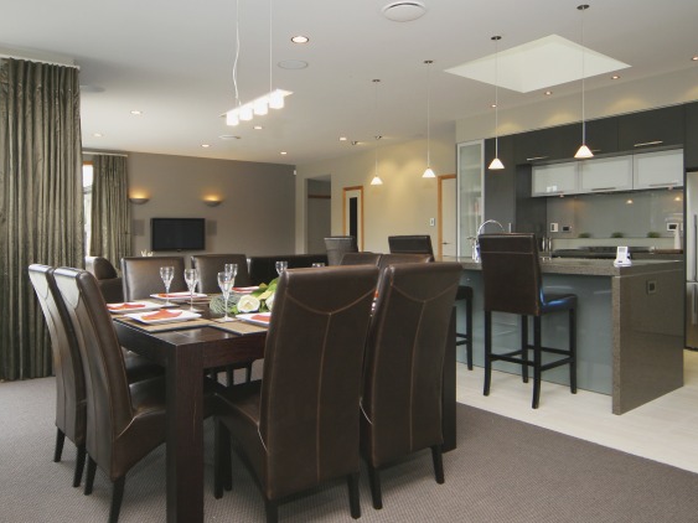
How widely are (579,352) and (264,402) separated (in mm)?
2735

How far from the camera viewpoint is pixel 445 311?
2.28m

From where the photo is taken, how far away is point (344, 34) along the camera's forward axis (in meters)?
4.20

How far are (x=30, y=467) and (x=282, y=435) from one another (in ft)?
4.85

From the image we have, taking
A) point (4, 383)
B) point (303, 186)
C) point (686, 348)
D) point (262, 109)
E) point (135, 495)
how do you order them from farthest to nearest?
point (303, 186)
point (686, 348)
point (4, 383)
point (262, 109)
point (135, 495)

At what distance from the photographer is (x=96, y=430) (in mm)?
2038

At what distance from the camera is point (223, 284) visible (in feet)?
7.98

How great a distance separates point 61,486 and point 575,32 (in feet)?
14.7

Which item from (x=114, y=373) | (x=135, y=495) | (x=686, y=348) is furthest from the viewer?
(x=686, y=348)

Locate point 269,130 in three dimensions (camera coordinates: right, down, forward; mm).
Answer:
(-1143, -1883, 7871)

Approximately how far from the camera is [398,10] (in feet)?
12.2

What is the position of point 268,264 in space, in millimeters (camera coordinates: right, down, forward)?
(-835, 32, 5667)

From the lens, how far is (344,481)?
2.38m

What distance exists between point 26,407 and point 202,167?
7530mm

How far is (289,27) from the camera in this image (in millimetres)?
4068

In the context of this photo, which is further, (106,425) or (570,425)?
(570,425)

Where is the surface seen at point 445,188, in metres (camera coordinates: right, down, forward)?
(1.48, -1.11, 8.38)

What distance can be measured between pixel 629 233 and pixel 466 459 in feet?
14.8

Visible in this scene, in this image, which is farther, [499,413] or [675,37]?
[675,37]

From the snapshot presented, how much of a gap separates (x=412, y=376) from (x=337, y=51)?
3.29 m

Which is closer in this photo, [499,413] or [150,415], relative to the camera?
[150,415]

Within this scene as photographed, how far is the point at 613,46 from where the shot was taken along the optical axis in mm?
4543

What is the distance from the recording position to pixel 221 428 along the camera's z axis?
2.20m
